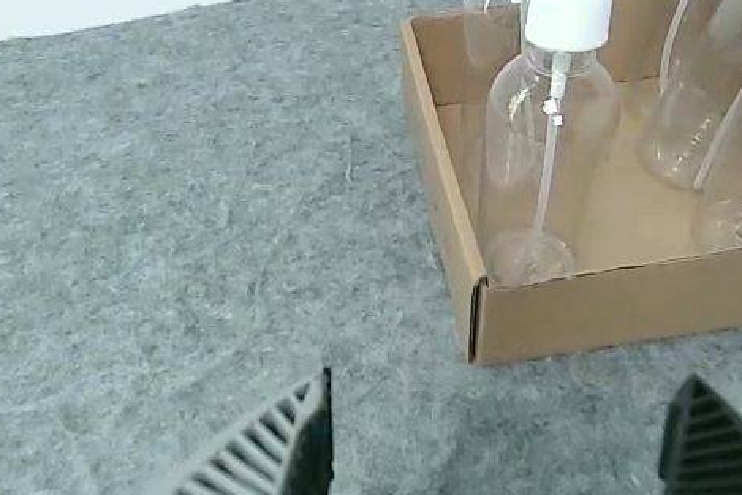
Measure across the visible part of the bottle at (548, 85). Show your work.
Actual size ≈ 3.7 cm
Edge pixels: (495, 80), (615, 93)
Size in pixels = √((615 - 495)² + (93 - 80)²) = 121 px
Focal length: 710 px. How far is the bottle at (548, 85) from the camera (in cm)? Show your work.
Distance = focal length · actual size / size in pixels = 710 · 3.7 / 121 = 21.7 cm
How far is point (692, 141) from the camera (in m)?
0.306
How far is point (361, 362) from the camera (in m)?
0.249
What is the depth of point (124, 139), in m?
0.334
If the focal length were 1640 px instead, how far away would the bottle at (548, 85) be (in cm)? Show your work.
Distance = focal length · actual size / size in pixels = 1640 · 3.7 / 121 = 50.1 cm
